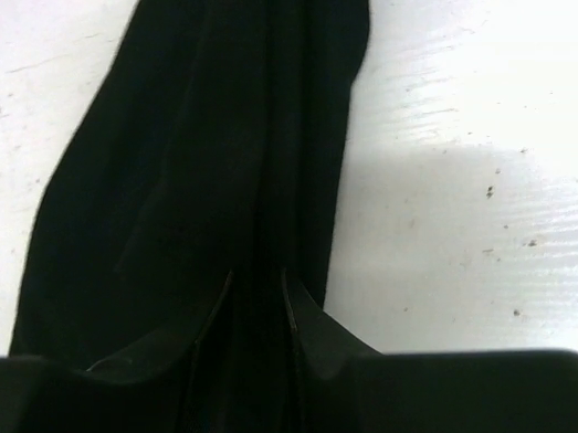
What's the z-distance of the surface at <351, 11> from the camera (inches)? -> I'd say 5.7 in.
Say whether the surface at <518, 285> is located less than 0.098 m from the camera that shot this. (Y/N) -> N.
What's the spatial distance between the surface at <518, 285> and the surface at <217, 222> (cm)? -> I'd say 10.4 cm.
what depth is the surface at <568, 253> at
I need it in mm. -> Roughly 134 mm from the viewpoint.
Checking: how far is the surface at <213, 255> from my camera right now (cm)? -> Somewhere near 16.3 cm.
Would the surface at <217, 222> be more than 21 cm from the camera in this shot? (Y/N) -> N.
